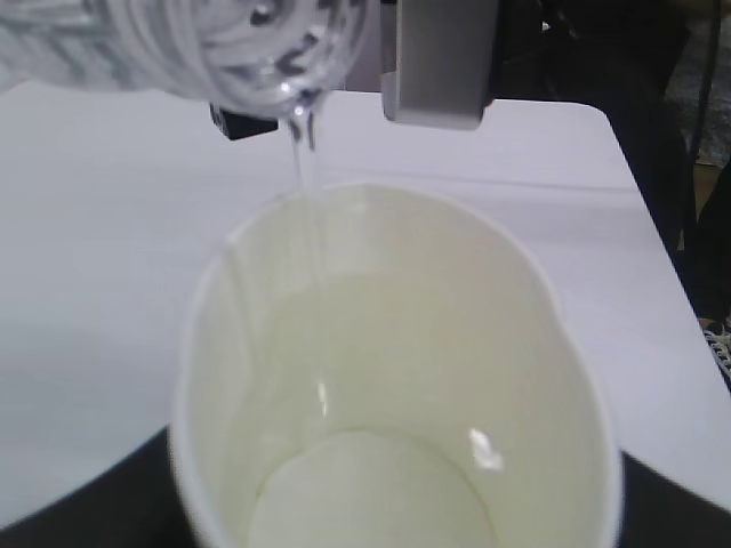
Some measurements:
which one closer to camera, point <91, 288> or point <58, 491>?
point <58, 491>
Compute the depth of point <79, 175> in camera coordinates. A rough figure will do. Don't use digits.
forty centimetres
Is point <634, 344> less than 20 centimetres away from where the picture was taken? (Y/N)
N
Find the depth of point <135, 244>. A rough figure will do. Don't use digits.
thirty-four centimetres
